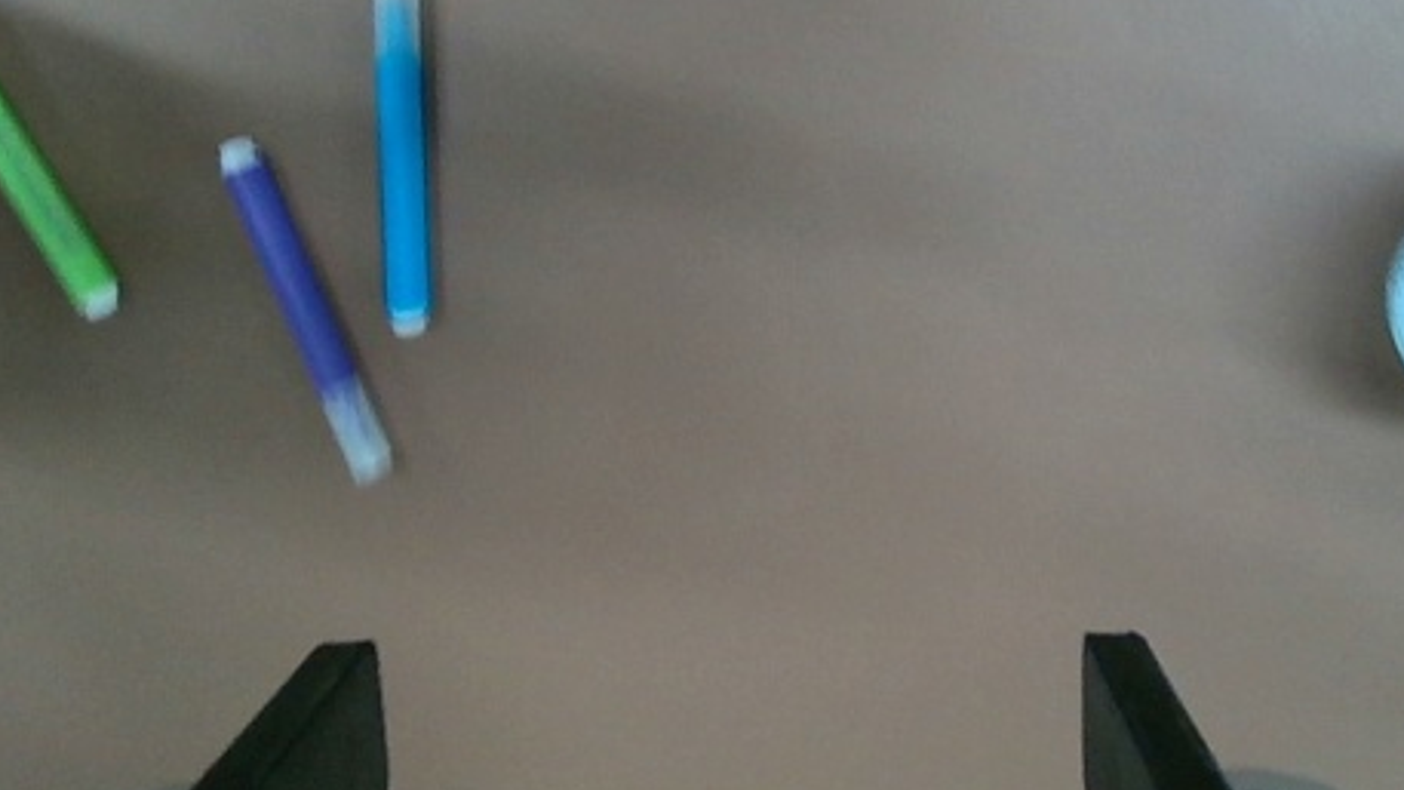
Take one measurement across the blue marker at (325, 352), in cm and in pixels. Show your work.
Real span ≈ 13.9 cm
Endpoints: (233, 139), (380, 477)
Span in the image = sqrt((380 - 233)^2 + (477 - 139)^2) = 369 px
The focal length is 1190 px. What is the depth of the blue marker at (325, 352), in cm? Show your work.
Distance from the camera = focal length * real span / span in the image = 1190 * 13.9 / 369 = 44.8 cm
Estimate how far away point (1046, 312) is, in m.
0.409
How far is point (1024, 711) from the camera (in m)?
0.456
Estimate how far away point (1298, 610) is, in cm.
42.9
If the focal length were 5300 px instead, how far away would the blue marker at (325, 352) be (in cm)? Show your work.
Distance from the camera = focal length * real span / span in the image = 5300 * 13.9 / 369 = 199.6 cm
